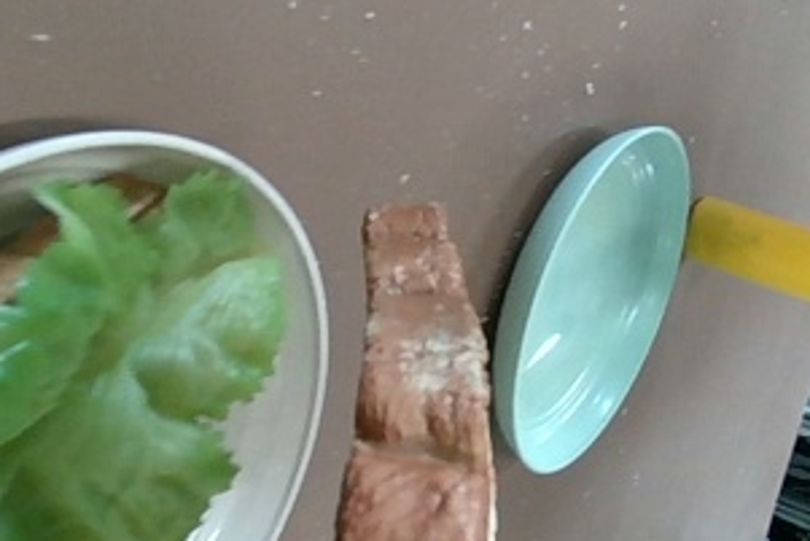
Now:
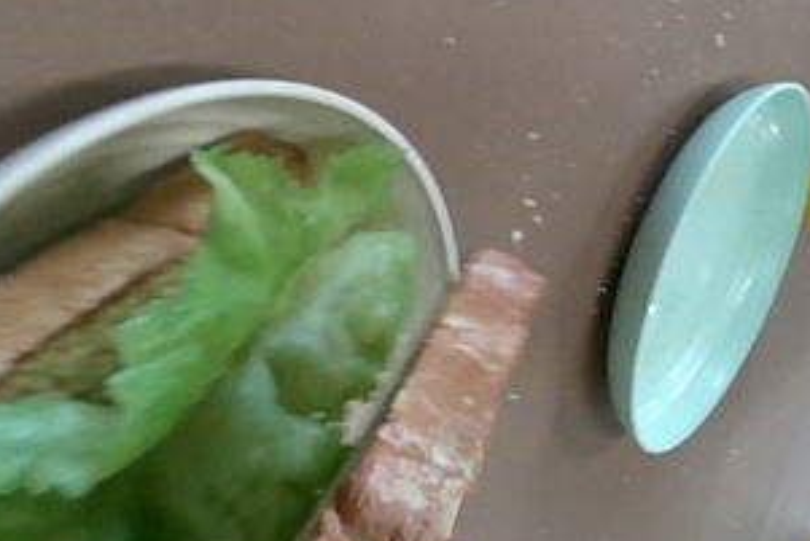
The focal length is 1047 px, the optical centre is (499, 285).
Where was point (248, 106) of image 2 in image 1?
[116, 153]
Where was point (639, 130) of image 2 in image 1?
[511, 171]
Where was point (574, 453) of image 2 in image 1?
hidden
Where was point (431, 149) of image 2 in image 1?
[303, 190]
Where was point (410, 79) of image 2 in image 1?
[279, 128]
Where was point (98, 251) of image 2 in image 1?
out of view
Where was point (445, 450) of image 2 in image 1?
moved
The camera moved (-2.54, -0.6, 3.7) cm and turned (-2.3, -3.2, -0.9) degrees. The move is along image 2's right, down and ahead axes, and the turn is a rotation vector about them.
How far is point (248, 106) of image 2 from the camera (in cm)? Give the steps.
Match in image 1: (116, 153)
Lens distortion: small
Without the rotation = (116, 153) rotated by (2.3, 3.2, 0.9) degrees = (181, 107)
Parallax in x = 181 - 248 = -67 px
Pixels from centre = 181 - 499 = -318 px
Depth = (focal length * move right - pixels from centre * move ahead) / parallax = (1047 * (-2.54) - (-318) * 3.7) / (-67) = (-2659.38 - (-1176.6)) / (-67) = -1482.78 / (-67) = 22.1 cm
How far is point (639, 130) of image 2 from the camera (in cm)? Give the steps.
Match in image 1: (511, 171)
Lens distortion: small
Without the rotation = (511, 171) rotated by (2.3, 3.2, 0.9) degrees = (572, 129)
Parallax in x = 572 - 639 = -67 px
Pixels from centre = 572 - 499 = 73 px
Depth = (focal length * move right - pixels from centre * move ahead) / parallax = (1047 * (-2.54) - 73 * 3.7) / (-67) = (-2659.38 - 270.1) / (-67) = -2929.48 / (-67) = 43.7 cm
